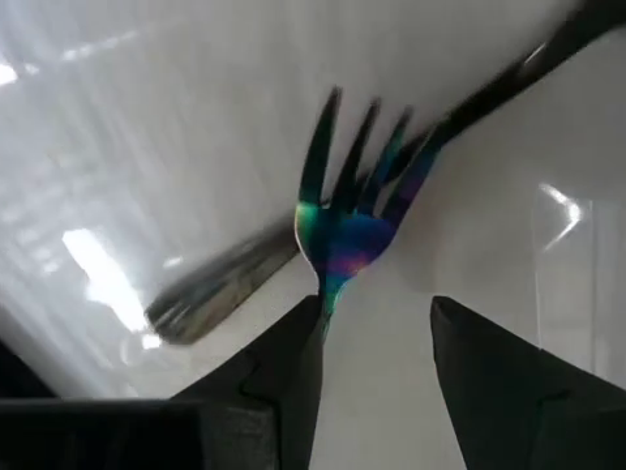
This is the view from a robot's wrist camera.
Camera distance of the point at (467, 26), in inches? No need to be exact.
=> 3 inches
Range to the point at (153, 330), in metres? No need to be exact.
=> 0.14 metres
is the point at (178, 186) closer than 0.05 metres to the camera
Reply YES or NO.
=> NO
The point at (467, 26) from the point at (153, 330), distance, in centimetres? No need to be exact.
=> 12 centimetres
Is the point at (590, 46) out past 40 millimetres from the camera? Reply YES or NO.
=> YES
